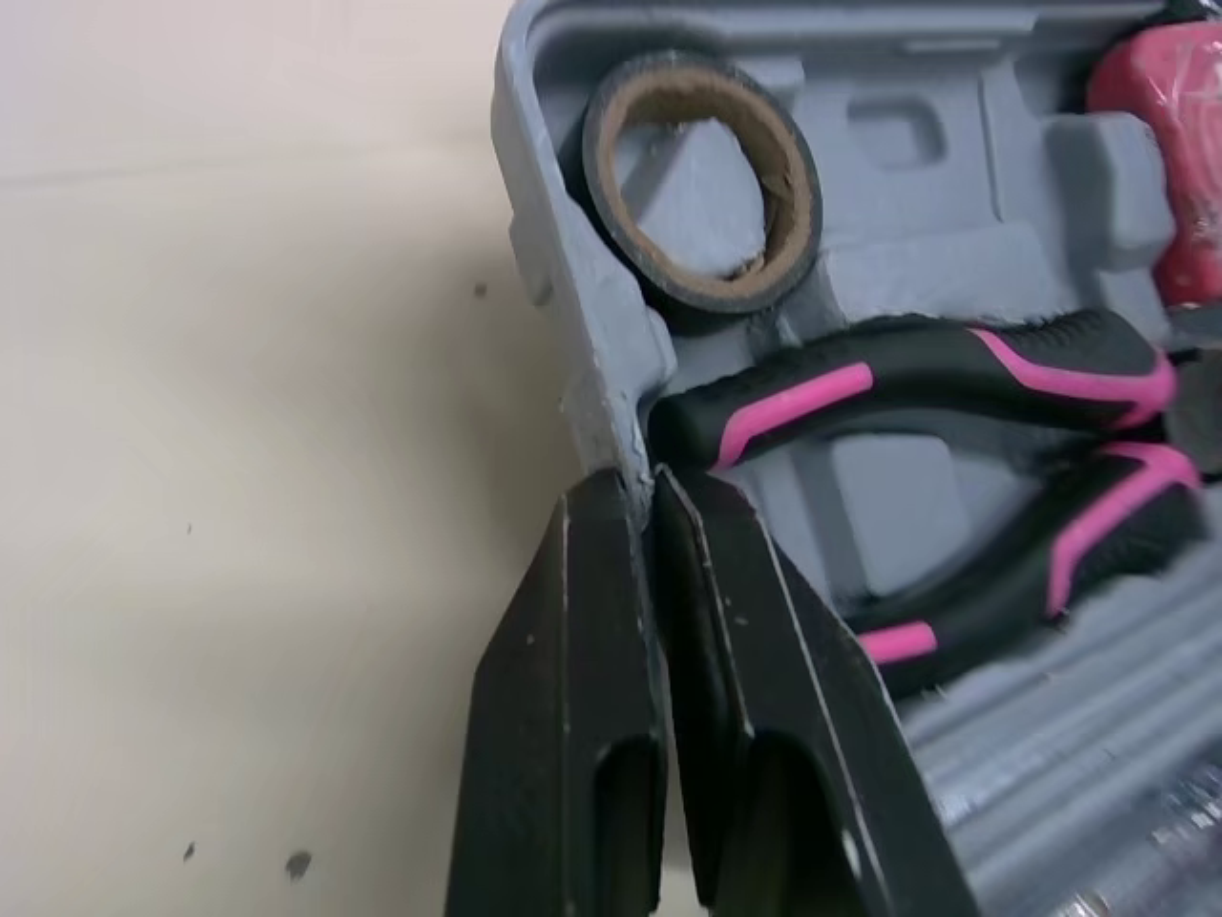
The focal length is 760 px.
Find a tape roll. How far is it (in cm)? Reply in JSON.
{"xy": [673, 86], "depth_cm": 10.9}
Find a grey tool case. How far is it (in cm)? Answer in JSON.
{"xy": [978, 201], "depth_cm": 14.2}
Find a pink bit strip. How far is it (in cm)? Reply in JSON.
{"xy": [833, 386], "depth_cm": 10.8}
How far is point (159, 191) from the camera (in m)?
0.129
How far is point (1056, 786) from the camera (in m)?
0.109
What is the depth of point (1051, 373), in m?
0.123
